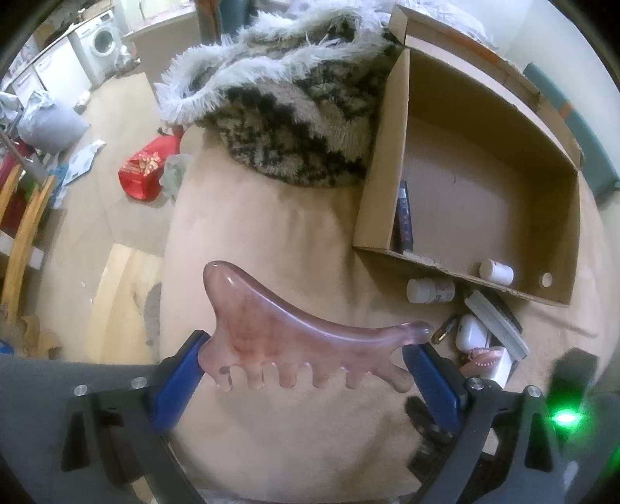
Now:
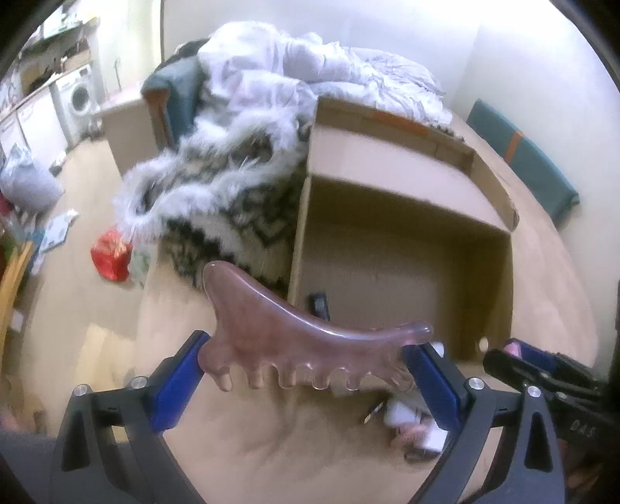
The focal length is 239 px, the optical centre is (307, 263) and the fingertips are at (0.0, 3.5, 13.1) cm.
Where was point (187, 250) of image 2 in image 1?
[247, 124]
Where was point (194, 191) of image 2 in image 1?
[262, 62]
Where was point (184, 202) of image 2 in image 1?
[250, 71]
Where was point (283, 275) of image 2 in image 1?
[362, 154]
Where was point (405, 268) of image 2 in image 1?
[482, 179]
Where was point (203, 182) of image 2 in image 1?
[271, 58]
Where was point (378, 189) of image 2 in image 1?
[472, 81]
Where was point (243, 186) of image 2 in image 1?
[323, 59]
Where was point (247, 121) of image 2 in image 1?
[325, 6]
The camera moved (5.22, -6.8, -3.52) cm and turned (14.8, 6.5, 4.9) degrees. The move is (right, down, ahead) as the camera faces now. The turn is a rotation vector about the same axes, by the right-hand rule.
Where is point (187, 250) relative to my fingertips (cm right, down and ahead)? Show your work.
Match in image 1: (247, 124)
Lens distortion: too large to triangulate
Depth by eye: about 27.6 cm
Right of the camera: about -15.2 cm
Down from the camera: about -1.6 cm
Offset = (right, down, depth) - fingertips = (-15.2, -1.6, 27.6) - (0.0, 3.5, 13.1) = (-15.2, -5.1, 14.5) cm
Between the fingers? no
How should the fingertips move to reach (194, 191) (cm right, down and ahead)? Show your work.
Match in image 1: (262, 62)
Lens distortion: too large to triangulate
Depth by eye: about 26.2 cm
Right of the camera: about -14.0 cm
Down from the camera: about -8.9 cm
Offset = (right, down, depth) - fingertips = (-14.0, -8.9, 26.2) - (0.0, 3.5, 13.1) = (-14.0, -12.4, 13.1) cm
Between the fingers? no
